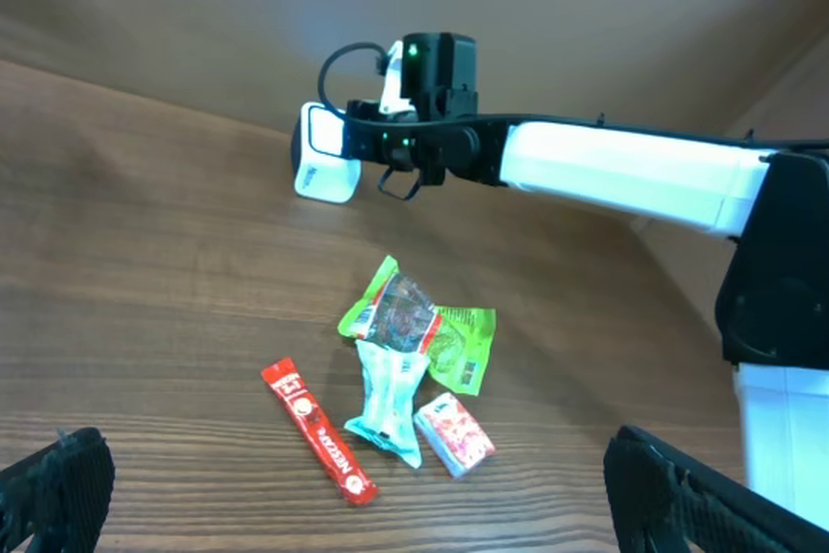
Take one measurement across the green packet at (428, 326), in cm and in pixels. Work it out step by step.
True span ≈ 16.0 cm
Endpoints: (365, 295), (487, 356)
Apparent span = √((487 − 365)² + (356 − 295)²) = 136 px
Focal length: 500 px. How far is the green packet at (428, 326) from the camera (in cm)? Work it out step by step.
Depth = focal length × true span / apparent span = 500 × 16.0 / 136 = 58.8 cm
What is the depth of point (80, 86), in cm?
67.4
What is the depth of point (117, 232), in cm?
53.2
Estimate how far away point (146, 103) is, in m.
0.706
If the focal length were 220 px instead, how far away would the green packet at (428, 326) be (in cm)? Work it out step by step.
Depth = focal length × true span / apparent span = 220 × 16.0 / 136 = 25.9 cm
